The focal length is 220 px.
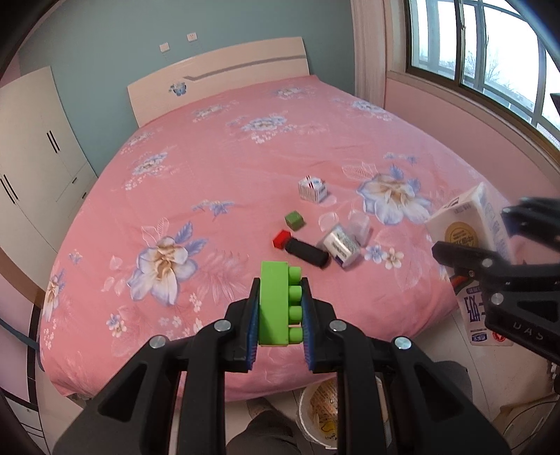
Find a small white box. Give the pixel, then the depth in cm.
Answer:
(311, 189), 49.8 cm

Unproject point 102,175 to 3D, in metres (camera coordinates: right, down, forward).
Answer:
(-1.128, -0.355, 0.952)

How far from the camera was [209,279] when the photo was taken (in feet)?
1.340

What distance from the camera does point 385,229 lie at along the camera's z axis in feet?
1.410

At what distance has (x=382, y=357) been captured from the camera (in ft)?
0.211

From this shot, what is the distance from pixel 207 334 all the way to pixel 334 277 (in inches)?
13.28

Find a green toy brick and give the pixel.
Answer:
(278, 302)

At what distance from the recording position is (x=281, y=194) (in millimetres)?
558

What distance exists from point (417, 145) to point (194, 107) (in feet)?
5.582

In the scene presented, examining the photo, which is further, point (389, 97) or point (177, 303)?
point (389, 97)

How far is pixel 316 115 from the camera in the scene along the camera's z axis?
937 mm

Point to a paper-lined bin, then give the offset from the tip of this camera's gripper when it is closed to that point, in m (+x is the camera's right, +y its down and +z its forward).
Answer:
[320, 412], offset (0.142, 0.631, 0.445)

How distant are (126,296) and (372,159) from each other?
0.800 metres

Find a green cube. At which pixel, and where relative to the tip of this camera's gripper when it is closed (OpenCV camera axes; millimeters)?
[294,220], offset (26, -62, 337)

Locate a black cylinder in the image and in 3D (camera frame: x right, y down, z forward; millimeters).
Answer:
(308,252), at (49, 38, 403)

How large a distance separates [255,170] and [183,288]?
0.418 m

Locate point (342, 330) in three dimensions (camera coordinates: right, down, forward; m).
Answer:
(0.023, 0.038, 0.075)

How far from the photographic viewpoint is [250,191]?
584 millimetres

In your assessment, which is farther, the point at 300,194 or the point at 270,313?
the point at 300,194

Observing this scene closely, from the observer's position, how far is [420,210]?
18.22 inches

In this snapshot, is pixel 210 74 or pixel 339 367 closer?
pixel 339 367

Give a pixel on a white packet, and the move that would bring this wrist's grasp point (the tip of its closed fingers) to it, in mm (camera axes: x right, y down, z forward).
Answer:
[341, 245], offset (104, -13, 237)

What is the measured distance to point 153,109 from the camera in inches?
61.41
